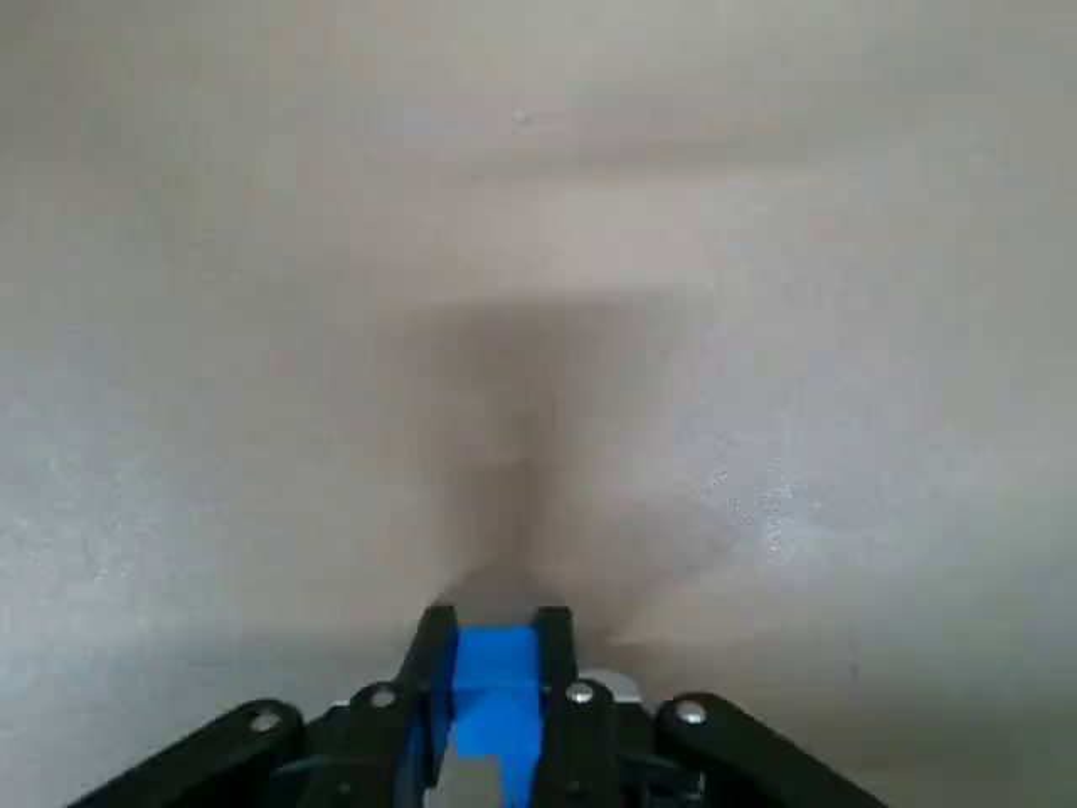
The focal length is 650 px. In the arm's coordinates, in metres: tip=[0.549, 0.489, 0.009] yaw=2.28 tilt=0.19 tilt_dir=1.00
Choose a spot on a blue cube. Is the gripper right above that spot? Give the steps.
Blue cube: at (493, 702)
Where the gripper would land: (505, 635)
Gap right in the image ≈ -0.002 m
Gap up in the image ≈ 0.003 m
Image right, in the arm's axes = (cos(yaw), sin(yaw)) = (cos(2.28), sin(2.28)) = (-0.651, 0.759)
Image up, in the arm's axes = (-sin(yaw), cos(yaw)) = (-0.759, -0.651)
Move = gap right × image right + gap up × image up = -0.002 × (-0.651, 0.759) + 0.003 × (-0.759, -0.651) = (-0.001, -0.003) m
Goal = tip + move = (0.549, 0.489) + (-0.001, -0.003) = (0.548, 0.486) m
Length of the move = √((-0.001)² + (-0.003)²) = 0.003 m
Lined up (within 0.02 m)? 0.003 < 0.02, so yes
